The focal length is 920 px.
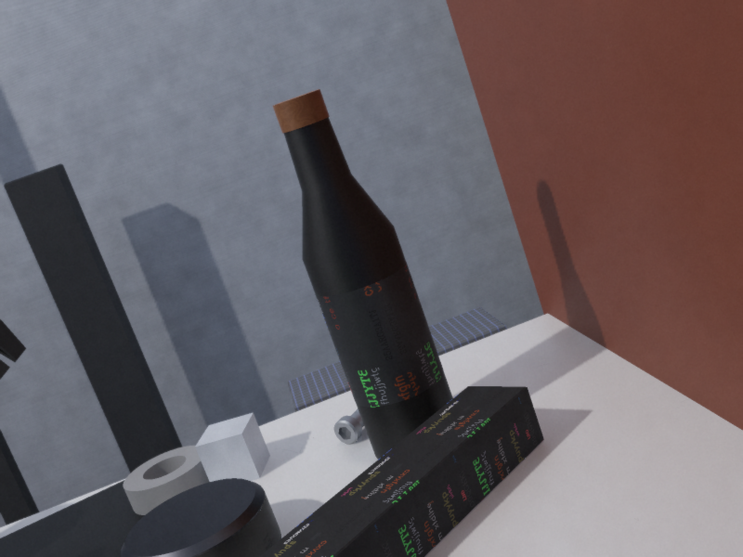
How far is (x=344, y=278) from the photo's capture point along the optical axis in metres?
0.543

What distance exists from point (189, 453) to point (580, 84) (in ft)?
1.216

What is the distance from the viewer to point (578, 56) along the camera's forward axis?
501 millimetres

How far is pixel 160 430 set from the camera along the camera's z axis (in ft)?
7.663

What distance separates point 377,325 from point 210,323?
2.350 metres

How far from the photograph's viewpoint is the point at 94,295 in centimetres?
224.9

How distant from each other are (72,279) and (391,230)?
183.3 centimetres

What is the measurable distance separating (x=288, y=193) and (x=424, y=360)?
2.297 meters

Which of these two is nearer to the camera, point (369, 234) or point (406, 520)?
point (406, 520)

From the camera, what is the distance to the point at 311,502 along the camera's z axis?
0.563m

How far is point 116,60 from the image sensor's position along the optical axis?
8.734 feet

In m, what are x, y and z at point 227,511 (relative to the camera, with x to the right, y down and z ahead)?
(-0.079, 0.128, 0.504)

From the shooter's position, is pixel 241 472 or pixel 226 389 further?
pixel 226 389

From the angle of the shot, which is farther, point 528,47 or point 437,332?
point 437,332

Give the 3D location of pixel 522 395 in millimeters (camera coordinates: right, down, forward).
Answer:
(86, 67, 525)

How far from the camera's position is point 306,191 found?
1.805ft

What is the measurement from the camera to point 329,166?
1.779ft

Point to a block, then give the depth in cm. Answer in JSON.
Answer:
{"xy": [233, 449], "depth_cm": 62.1}
